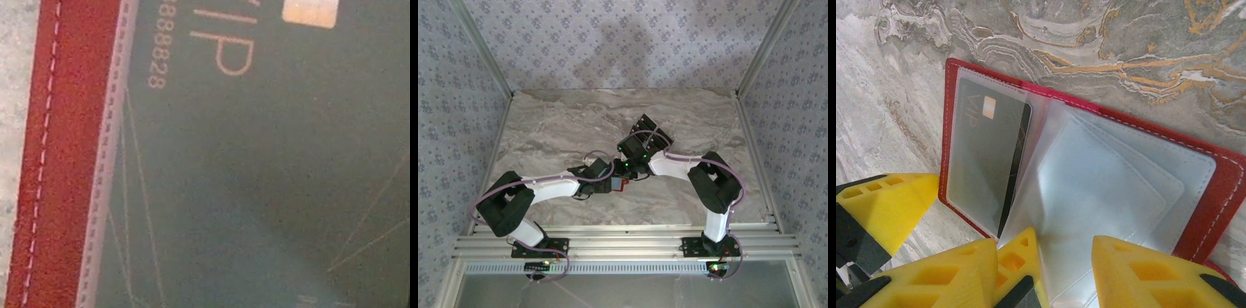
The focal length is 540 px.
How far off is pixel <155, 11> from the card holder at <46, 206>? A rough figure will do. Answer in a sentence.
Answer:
It comes to 4 centimeters.
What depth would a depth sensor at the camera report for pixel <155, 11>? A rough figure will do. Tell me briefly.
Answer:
About 9 centimeters from the camera.
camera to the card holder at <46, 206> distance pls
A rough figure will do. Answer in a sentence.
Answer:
The card holder at <46, 206> sits about 9 centimeters away.
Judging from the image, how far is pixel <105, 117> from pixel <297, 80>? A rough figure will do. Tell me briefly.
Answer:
About 3 centimeters, straight-line.
